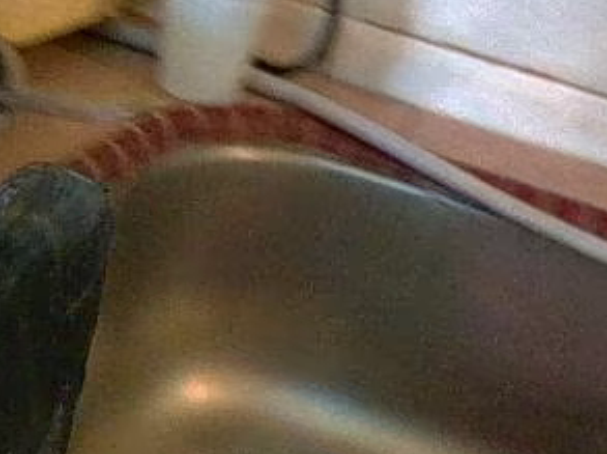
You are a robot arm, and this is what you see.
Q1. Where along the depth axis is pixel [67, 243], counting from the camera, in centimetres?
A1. 8.3 cm

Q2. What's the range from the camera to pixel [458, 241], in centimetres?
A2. 38.2 cm

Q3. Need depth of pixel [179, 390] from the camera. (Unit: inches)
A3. 15.7 in

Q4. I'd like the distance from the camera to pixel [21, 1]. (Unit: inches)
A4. 12.8 in

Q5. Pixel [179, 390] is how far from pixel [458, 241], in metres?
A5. 0.148 m

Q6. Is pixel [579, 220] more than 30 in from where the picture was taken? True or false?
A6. false

